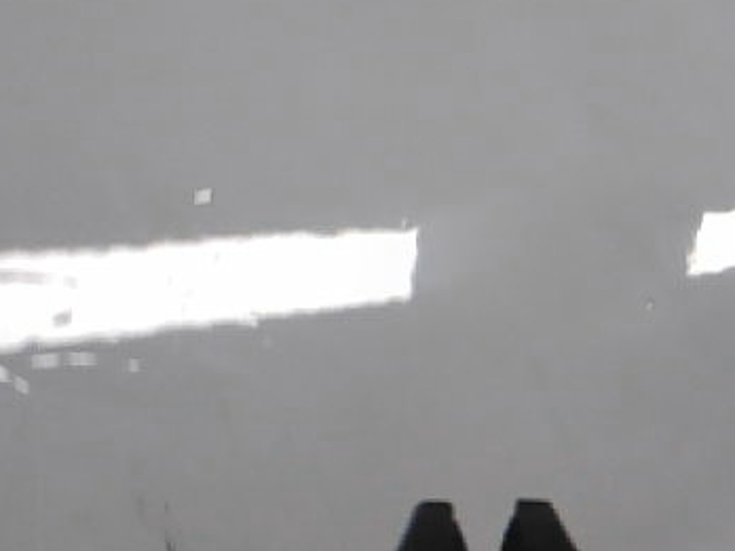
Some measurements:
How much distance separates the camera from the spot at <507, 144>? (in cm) 37.5 cm.
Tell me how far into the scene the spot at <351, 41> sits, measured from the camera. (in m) 0.364 m.
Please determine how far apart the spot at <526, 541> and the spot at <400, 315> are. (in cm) 22.8 cm.
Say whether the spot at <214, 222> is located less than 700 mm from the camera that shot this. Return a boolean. True
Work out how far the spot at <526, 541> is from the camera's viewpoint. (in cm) 10.0 cm.
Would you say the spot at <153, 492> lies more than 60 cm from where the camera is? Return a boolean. False
